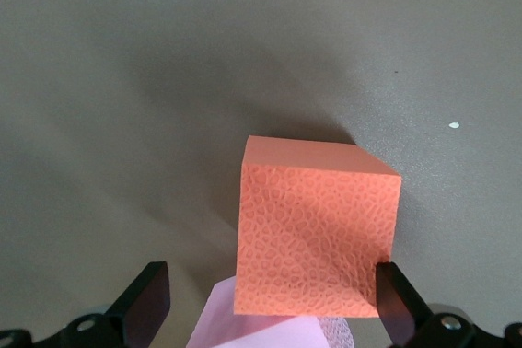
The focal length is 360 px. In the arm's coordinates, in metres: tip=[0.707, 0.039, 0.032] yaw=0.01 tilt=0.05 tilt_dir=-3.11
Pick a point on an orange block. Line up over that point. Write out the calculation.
Orange block: pixel (318, 229)
Where the gripper would land: (273, 267)
Error right in the image: about 0.019 m
Error up in the image: about 0.028 m
Image right, in the arm's axes = (cos(yaw), sin(yaw)) = (cos(0.01), sin(0.01)) = (1.000, 0.010)
Image up, in the arm's axes = (-sin(yaw), cos(yaw)) = (-0.010, 1.000)
Move = error right * image right + error up * image up = 0.019 * (1.000, 0.010) + 0.028 * (-0.010, 1.000) = (0.019, 0.028) m
New position = tip + move = (0.707, 0.039) + (0.019, 0.028) = (0.726, 0.067) m
Distance to move = sqrt(0.019^2 + 0.028^2) = 0.034 m
Lined up already (within 0.02 m)? 0.034 >= 0.02, so no
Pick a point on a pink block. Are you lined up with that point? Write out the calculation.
Pink block: pixel (262, 342)
Where the gripper would land: (273, 267)
Error right in the image: about -0.002 m
Error up in the image: about -0.019 m
Image right, in the arm's axes = (cos(yaw), sin(yaw)) = (cos(0.01), sin(0.01)) = (1.000, 0.010)
Image up, in the arm's axes = (-sin(yaw), cos(yaw)) = (-0.010, 1.000)
Move = error right * image right + error up * image up = -0.002 * (1.000, 0.010) + (-0.019) * (-0.010, 1.000) = (-0.002, -0.019) m
New position = tip + move = (0.707, 0.039) + (-0.002, -0.019) = (0.705, 0.020) m
Distance to move = sqrt((-0.002)^2 + (-0.019)^2) = 0.019 m
Lined up (within 0.02 m)? 0.019 < 0.02, so yes
